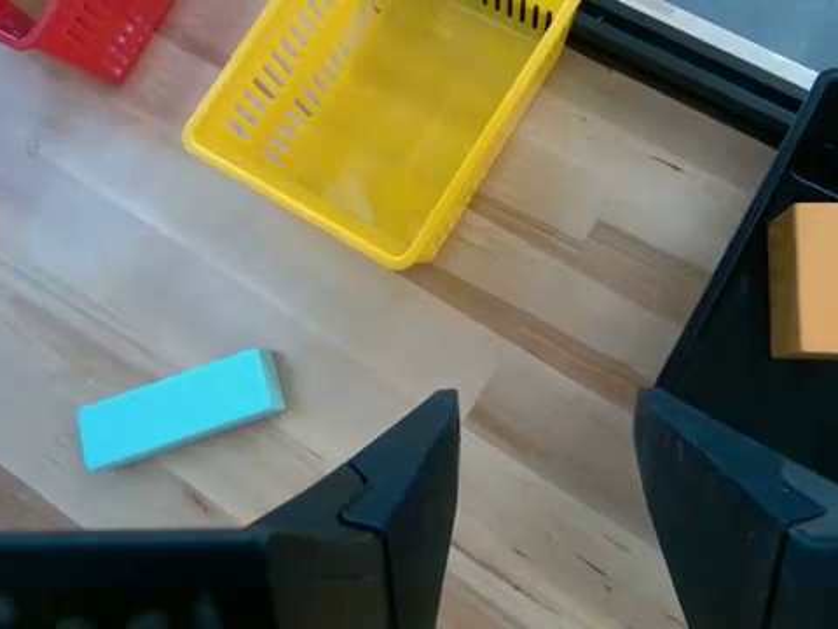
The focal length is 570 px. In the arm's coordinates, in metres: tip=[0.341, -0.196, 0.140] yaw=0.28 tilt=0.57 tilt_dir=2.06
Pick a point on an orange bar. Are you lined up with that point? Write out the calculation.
Orange bar: pixel (821, 282)
Where the gripper would land: (567, 423)
Error right in the picture ~ 0.101 m
Error up in the picture ~ 0.054 m
Picture right, in the arm's axes = (cos(yaw), sin(yaw)) = (cos(0.28), sin(0.28)) = (0.961, 0.276)
Picture up, in the arm's axes = (-sin(yaw), cos(yaw)) = (-0.276, 0.961)
Move = error right * picture right + error up * picture up = 0.101 * (0.961, 0.276) + 0.054 * (-0.276, 0.961) = (0.082, 0.080) m
New position = tip + move = (0.341, -0.196) + (0.082, 0.080) = (0.423, -0.116) m
Distance to move = sqrt(0.082**2 + 0.080**2) = 0.115 m
Lined up (within 0.02 m)? 0.115 >= 0.02, so no
